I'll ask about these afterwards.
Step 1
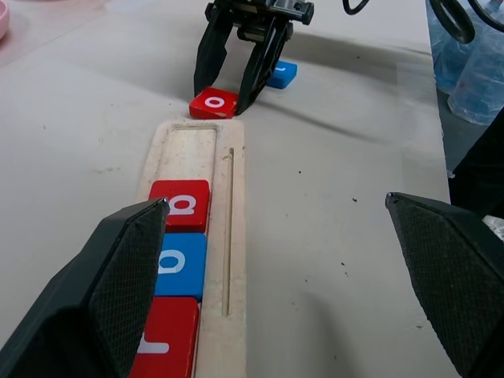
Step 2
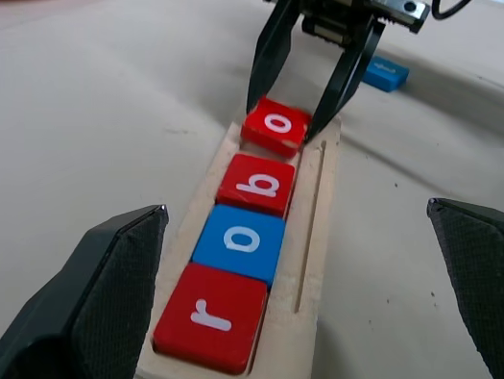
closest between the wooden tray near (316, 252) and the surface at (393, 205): the wooden tray near (316, 252)
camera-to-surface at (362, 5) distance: 0.198 m
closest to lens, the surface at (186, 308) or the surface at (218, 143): the surface at (186, 308)
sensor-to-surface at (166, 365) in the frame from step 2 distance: 0.119 m
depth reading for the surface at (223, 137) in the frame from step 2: 0.214 m
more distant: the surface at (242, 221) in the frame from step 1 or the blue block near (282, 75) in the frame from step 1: the blue block near (282, 75) in the frame from step 1
